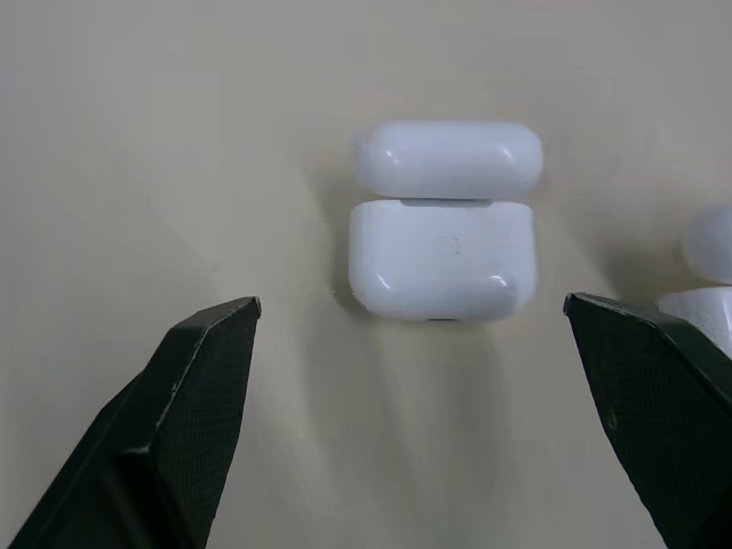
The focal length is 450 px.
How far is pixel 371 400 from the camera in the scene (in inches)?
4.83

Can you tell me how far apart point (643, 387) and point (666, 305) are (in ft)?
0.202

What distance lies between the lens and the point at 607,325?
0.084 meters

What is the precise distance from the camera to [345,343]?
0.128 m

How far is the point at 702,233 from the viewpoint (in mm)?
115

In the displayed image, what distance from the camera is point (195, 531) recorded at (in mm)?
64

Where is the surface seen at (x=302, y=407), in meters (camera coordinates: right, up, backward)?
(-0.016, -0.035, -0.123)

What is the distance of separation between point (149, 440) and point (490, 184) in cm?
9.7

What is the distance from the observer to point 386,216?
4.74 inches

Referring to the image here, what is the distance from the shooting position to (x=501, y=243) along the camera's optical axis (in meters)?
0.117

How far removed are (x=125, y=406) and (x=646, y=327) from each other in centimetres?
8.0

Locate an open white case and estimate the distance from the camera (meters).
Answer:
[443, 223], 0.118 meters

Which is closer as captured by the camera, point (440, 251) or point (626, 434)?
point (626, 434)

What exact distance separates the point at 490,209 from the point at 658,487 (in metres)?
0.072

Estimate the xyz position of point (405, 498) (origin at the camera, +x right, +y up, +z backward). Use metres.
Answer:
(0.011, -0.056, -0.114)

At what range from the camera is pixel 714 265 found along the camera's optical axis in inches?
4.49

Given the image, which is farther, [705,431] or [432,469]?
[432,469]
